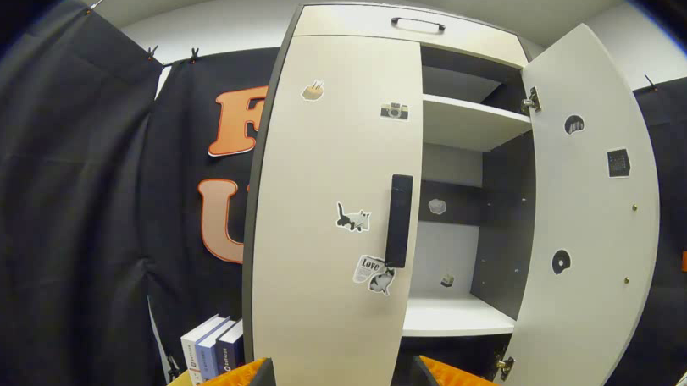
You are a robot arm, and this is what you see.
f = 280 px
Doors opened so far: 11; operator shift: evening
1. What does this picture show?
It shows a light-coloured cabinet decorated with stickers, with one door open to reveal its shelves.
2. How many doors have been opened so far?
11 doors
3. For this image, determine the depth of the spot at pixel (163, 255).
33.9 inches
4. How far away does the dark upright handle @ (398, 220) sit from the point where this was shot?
14.9 inches
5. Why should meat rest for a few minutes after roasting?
Resting helps the meat hold on to its juices when it is cut.
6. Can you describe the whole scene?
A pale cabinet with dark sides stands in front of black fabric, with its right door swung open and its shelves mostly bare. Small stickers decorate the doors, and large orange letters hang on the fabric to the left. A few books stand at the lower left, and orange gripper tips show along the bottom edge.
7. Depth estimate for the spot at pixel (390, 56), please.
18.1 inches
